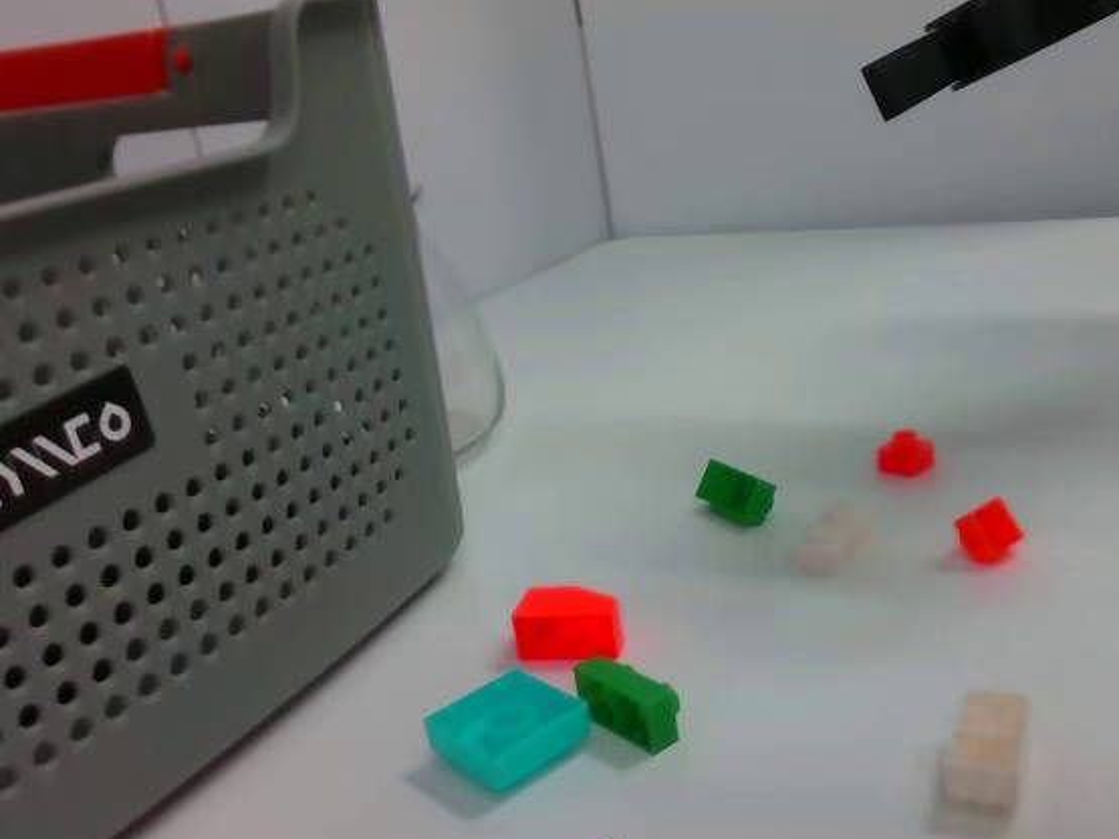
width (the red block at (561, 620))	2.2 cm
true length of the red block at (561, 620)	3.3 cm
